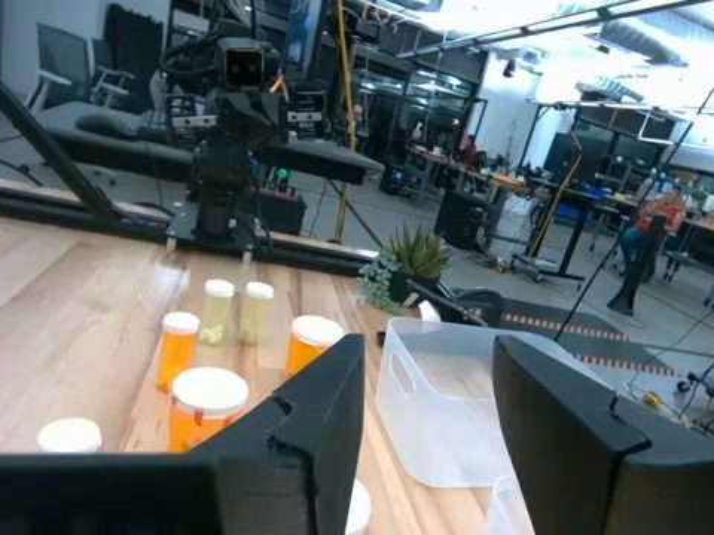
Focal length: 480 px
* **closer one (the spot at pixel (43, 284), the spot at pixel (710, 393)):** The spot at pixel (43, 284)
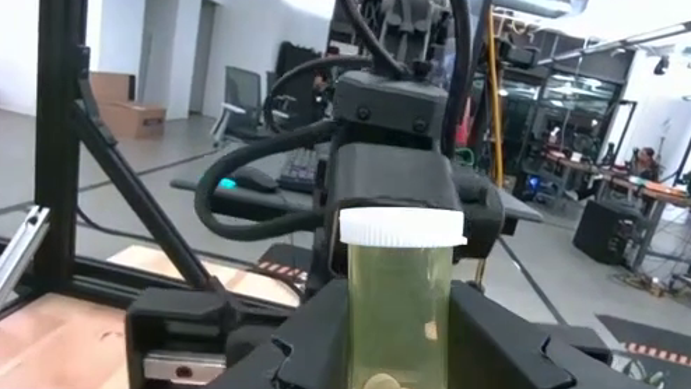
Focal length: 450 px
* **closer one (the spot at pixel (596, 153), the spot at pixel (52, 84)):** The spot at pixel (52, 84)
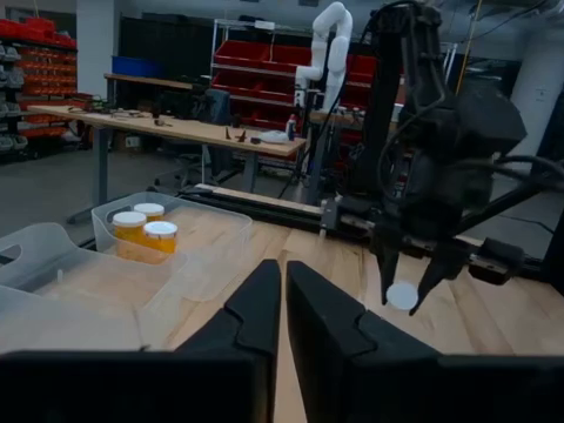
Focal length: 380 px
* **closer one (the spot at pixel (226, 193), the spot at pixel (34, 140)):** The spot at pixel (226, 193)
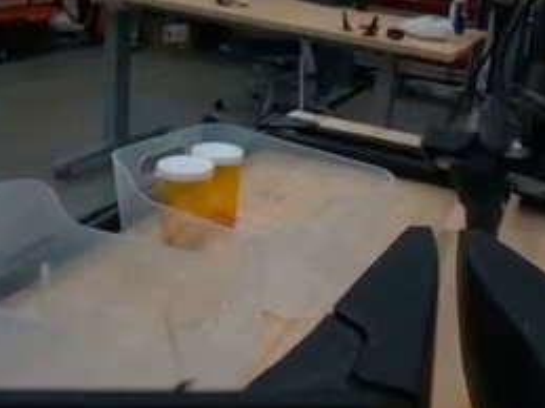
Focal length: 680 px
* **closer one (the spot at pixel (297, 337), the spot at pixel (442, 57)):** The spot at pixel (297, 337)
